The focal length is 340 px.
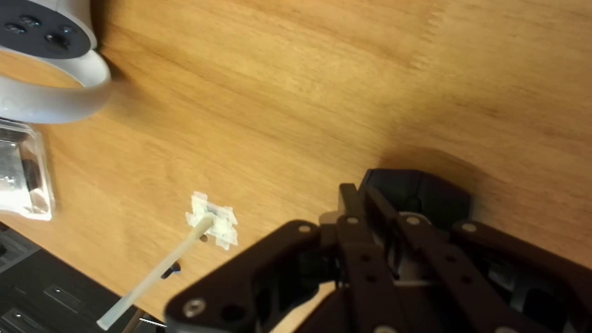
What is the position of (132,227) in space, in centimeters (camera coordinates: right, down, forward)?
(-15.4, 5.5, 31.6)

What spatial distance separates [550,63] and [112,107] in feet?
0.896

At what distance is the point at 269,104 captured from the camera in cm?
20.3

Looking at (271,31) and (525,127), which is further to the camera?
(271,31)

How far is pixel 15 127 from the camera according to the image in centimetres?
30.5

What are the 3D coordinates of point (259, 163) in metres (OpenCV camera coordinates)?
(-0.025, -0.003, 0.225)

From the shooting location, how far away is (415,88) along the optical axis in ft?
0.545

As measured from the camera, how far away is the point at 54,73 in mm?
269

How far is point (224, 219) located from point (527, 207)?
0.639 ft

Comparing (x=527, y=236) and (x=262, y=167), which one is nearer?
(x=527, y=236)

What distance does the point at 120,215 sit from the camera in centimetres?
31.6

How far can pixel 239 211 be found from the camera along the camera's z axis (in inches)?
9.86

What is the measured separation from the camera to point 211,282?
0.093 metres

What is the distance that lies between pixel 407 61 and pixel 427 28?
0.053 feet

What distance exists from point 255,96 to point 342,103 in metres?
0.054

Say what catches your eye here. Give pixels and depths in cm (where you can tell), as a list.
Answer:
- worktop (258, 115): 20.9 cm
- mouse (430, 192): 16.9 cm
- clear container (45, 184)

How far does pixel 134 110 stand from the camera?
25.1cm
